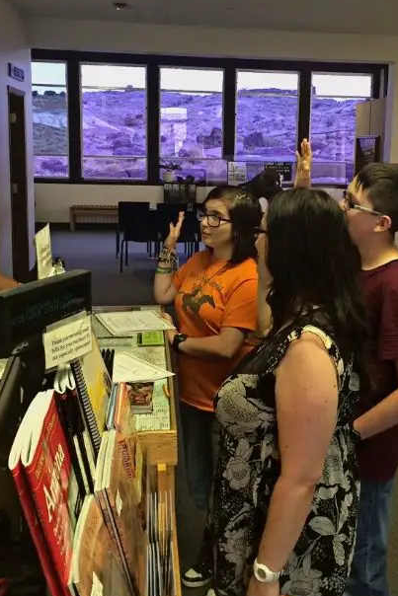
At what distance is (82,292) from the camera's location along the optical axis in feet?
3.22

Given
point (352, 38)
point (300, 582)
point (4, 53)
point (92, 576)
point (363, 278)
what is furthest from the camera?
point (352, 38)

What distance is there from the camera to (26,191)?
7.74 meters

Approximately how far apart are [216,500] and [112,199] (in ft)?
35.8

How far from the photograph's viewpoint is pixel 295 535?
1.20 m

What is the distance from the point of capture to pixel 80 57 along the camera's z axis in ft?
37.9

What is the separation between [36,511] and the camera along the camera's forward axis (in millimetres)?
731

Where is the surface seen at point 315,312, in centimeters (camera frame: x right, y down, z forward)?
(22, 3, 121)

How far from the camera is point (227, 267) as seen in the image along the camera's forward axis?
2103mm

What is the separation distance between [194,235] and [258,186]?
4.99 meters

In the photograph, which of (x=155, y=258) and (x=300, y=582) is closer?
(x=300, y=582)

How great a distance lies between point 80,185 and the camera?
11.9m

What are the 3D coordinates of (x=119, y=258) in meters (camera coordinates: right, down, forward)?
(-1.12, -0.56, 8.99)

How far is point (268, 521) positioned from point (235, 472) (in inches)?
4.7

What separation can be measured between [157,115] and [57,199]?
7.97 ft

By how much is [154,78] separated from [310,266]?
11.3m

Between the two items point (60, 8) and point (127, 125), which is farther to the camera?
point (127, 125)

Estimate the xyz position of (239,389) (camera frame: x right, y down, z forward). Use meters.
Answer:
(0.08, 0.18, 1.25)

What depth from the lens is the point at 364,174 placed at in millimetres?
1633

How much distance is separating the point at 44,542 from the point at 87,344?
311mm

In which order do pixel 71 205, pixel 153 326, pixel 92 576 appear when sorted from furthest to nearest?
1. pixel 71 205
2. pixel 153 326
3. pixel 92 576

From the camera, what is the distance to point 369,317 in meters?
1.44

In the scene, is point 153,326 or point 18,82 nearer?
point 153,326
